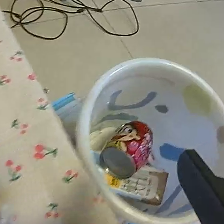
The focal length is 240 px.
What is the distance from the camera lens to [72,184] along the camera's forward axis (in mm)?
181

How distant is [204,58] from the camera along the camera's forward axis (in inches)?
31.99

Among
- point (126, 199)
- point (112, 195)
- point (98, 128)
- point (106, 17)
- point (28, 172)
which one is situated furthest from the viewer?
point (106, 17)

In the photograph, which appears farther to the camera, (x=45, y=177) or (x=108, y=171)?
(x=108, y=171)

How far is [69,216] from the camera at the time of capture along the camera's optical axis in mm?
170

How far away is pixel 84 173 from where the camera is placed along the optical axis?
7.41 inches

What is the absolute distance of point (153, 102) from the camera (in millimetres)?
344

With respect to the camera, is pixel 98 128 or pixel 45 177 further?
pixel 98 128

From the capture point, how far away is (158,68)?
281 millimetres

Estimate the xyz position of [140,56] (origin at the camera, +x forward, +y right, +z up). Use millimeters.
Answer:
(706, 85, 162)

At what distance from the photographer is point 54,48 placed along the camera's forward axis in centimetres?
61.5

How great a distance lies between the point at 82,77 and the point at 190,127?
0.35m

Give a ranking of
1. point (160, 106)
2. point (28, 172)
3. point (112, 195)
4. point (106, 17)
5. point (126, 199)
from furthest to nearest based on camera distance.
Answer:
point (106, 17) > point (160, 106) > point (126, 199) > point (112, 195) > point (28, 172)

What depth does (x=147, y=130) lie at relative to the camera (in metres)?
0.35

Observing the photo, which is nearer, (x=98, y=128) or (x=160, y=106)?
(x=160, y=106)

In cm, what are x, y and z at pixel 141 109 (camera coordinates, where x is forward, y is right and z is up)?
(36.3, 4.4, 0.4)

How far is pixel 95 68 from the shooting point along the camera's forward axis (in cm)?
63.0

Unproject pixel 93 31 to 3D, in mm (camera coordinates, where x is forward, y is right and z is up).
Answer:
(688, -53, 236)

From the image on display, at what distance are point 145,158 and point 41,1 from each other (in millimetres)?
598

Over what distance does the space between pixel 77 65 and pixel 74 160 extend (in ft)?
1.51

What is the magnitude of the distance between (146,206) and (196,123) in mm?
131

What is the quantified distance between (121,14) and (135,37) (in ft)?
0.34

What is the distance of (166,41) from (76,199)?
703 mm
